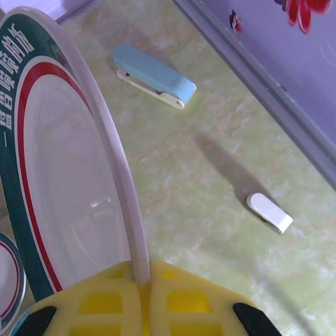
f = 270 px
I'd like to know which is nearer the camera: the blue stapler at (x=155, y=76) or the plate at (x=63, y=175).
Should be the plate.

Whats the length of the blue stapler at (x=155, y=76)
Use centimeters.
Around 15.0 centimeters long.

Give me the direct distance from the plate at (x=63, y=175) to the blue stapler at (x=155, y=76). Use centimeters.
I get 30.9 centimeters.

